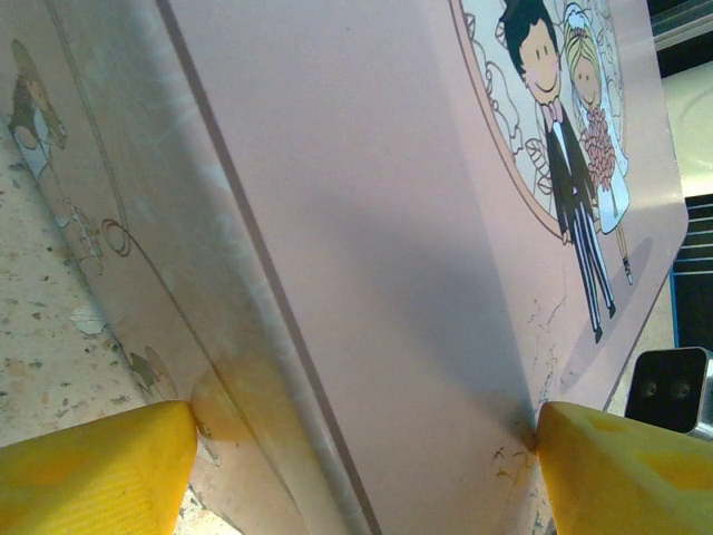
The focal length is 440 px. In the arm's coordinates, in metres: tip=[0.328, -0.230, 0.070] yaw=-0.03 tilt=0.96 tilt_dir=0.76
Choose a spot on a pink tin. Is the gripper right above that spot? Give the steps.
Pink tin: pixel (368, 223)
Where the gripper would land: (362, 426)
Error right in the picture ≈ -0.023 m
Error up in the picture ≈ 0.036 m
Picture right, in the arm's axes = (cos(yaw), sin(yaw)) = (cos(-0.03), sin(-0.03)) = (1.000, -0.030)
Picture up, in the arm's axes = (-sin(yaw), cos(yaw)) = (0.030, 1.000)
Move = error right · picture right + error up · picture up = -0.023 · (1.000, -0.030) + 0.036 · (0.030, 1.000) = (-0.022, 0.037) m
New position = tip + move = (0.328, -0.230) + (-0.022, 0.037) = (0.306, -0.193) m
Distance to move = √((-0.022)² + 0.037²) = 0.043 m
Lined up (within 0.02 m)? 0.043 ≥ 0.02, so no
